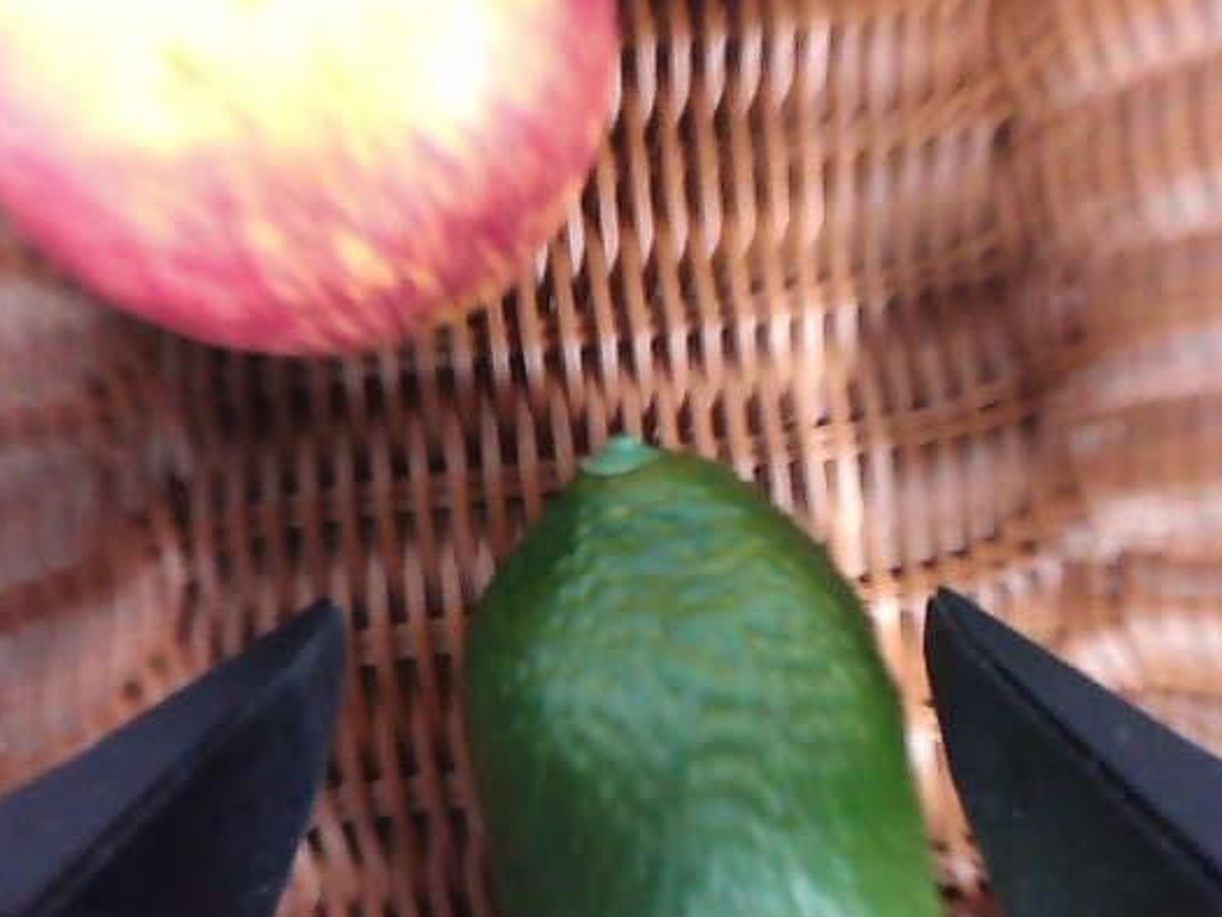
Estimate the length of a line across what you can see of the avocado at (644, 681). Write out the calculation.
True span ≈ 4.9 cm
Endpoints: (466, 681), (892, 681)
Span in pixels = 892 - 466 = 426 px
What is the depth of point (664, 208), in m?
0.163
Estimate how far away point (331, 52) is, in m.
0.096
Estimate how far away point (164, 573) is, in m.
0.156
